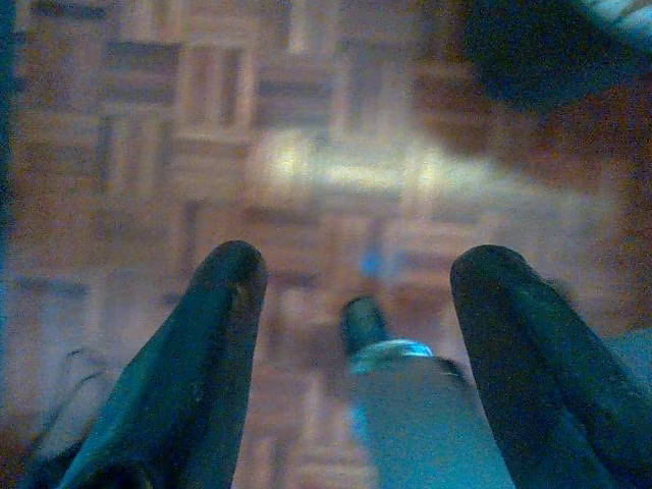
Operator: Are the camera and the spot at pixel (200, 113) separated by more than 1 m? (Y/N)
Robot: N
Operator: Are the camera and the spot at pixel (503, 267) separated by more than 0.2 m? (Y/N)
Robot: N
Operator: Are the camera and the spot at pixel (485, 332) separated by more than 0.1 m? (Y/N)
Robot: N
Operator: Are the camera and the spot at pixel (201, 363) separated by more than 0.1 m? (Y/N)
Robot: N
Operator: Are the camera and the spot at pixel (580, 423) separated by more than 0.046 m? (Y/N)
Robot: Y
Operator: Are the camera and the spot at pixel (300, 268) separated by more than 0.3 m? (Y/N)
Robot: Y
